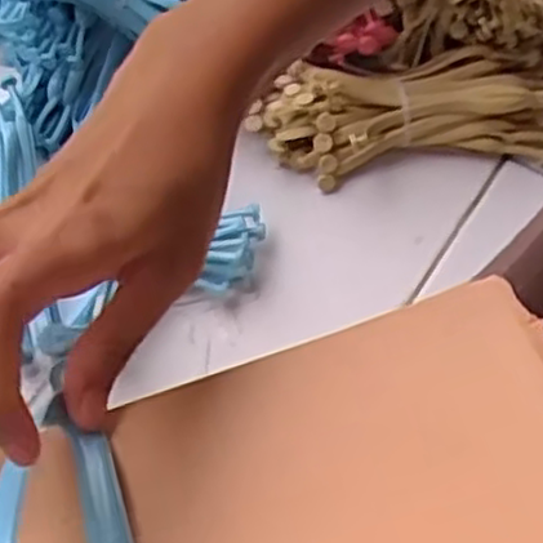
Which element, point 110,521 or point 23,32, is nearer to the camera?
point 110,521

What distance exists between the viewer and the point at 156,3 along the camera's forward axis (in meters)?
0.593

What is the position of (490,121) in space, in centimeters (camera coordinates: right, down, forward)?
(15.3, -10.7, 63.9)

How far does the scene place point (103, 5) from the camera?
58.6 centimetres

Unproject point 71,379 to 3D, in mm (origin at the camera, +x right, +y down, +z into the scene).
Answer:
(-59, 32, 256)

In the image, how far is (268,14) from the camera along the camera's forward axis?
27.4 cm

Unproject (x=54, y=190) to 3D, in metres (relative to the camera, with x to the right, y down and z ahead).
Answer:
(-0.061, -0.023, 0.240)

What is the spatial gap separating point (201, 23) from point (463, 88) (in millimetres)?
393

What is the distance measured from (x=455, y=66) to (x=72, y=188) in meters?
0.463

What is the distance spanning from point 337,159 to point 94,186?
1.292 feet

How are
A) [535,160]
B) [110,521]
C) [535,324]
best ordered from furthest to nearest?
[535,160] → [535,324] → [110,521]

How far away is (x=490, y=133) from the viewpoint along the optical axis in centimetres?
64.4

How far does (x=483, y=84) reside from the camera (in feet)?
2.075

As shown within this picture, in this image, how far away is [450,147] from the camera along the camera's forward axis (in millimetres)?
650

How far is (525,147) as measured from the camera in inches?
25.61

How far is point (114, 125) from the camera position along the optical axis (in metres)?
0.255

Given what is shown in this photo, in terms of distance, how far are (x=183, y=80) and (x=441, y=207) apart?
404mm

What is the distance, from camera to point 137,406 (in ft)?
0.882

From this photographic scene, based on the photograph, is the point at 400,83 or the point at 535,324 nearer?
the point at 535,324

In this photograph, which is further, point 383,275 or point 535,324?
point 383,275

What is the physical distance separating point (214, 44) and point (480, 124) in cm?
41.0

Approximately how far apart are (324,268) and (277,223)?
0.043m

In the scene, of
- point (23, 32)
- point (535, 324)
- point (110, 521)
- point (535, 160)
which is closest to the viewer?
point (110, 521)
